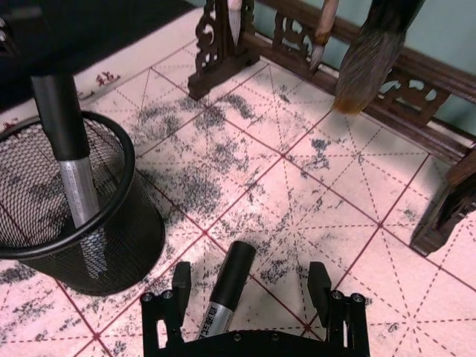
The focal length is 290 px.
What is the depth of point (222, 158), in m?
0.27
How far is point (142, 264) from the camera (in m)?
0.20
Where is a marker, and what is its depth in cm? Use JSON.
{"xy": [233, 273], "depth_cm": 19.8}
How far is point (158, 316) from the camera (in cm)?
13.1
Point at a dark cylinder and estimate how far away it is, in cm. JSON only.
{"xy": [55, 89], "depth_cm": 14.6}
